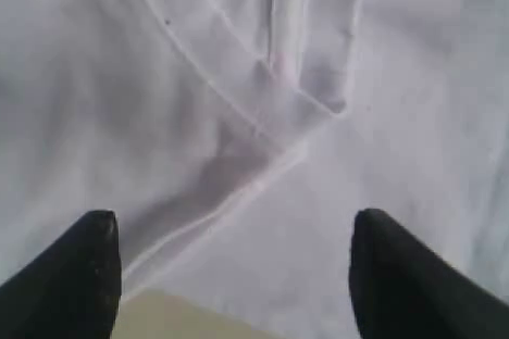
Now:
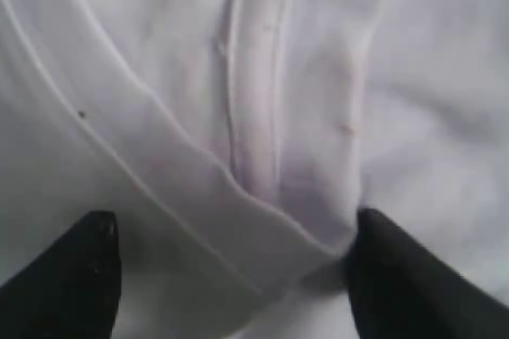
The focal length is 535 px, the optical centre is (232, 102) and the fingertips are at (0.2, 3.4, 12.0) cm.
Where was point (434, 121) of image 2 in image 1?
[407, 32]
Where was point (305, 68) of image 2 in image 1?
out of view
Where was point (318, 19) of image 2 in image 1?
out of view
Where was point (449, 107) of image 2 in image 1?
[418, 22]
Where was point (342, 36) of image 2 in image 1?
out of view
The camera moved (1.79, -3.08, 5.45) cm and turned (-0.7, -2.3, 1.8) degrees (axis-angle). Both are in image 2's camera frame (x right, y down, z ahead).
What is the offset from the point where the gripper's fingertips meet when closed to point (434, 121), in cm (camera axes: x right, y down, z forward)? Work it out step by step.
Same point in image 1: (407, 32)
Lens distortion: small
With the camera's turn undone = (407, 32) rotated by (0.7, 2.3, -1.8) degrees = (429, 18)
Shift in y = 18 - 121 = -103 px
Pixels from centre = 18 - 102 = -84 px
Depth = (focal length * move down - pixels from centre * move ahead) / shift = (535 * (-3.08) - (-84) * 5.45) / (-103) = (-1647.8 - (-457.8)) / (-103) = -1190 / (-103) = 11.6 cm
Right of the camera = (x - centre x) * depth / focal length = (434 - 232) * 11.6 / 535 = 4.4 cm
Down from the camera = (y - centre y) * depth / focal length = (121 - 102) * 11.6 / 535 = 0.4 cm
From the fingertips = (right, down, depth) - fingertips = (4.4, 0.4, 11.6) - (0.2, 3.4, 12.0) = (4.2, -3.0, -0.4) cm
Between the fingers? no
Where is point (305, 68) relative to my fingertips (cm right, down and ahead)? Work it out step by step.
Same point in image 1: out of view, so can't triangulate
Depth by eye ≈ 11.5 cm
Right of the camera = (x - centre x) * depth / focal length = (305 - 232) * 11.5 / 535 = 1.6 cm
Down from the camera = (y - centre y) * depth / focal length = (68 - 102) * 11.5 / 535 = -0.7 cm
From the fingertips = (right, down, depth) - fingertips = (1.6, -0.7, 11.5) - (0.2, 3.4, 12.0) = (1.4, -4.1, -0.5) cm
Between the fingers? no
